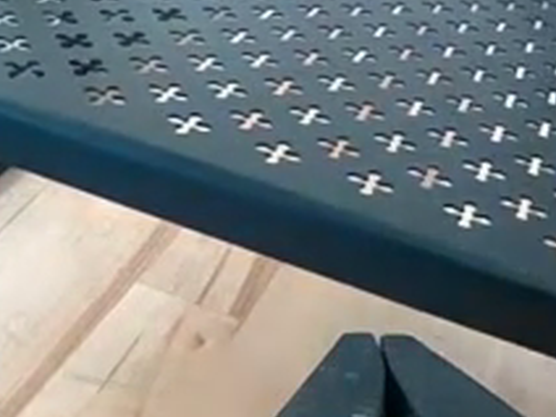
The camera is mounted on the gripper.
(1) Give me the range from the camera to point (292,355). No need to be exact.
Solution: 29 centimetres
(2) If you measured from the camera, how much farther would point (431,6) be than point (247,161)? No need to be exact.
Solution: 7 centimetres
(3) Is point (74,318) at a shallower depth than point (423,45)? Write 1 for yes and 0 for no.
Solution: 0
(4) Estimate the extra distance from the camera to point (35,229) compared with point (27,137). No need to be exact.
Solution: 19 centimetres
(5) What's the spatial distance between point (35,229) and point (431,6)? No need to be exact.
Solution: 19 centimetres
